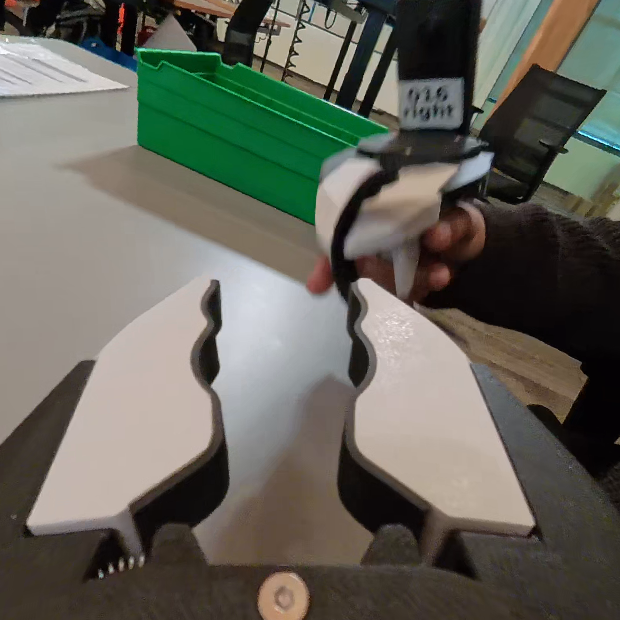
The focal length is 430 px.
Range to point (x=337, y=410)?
27.9 cm
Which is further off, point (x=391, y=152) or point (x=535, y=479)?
point (x=391, y=152)
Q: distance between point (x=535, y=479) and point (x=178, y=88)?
50.3 cm
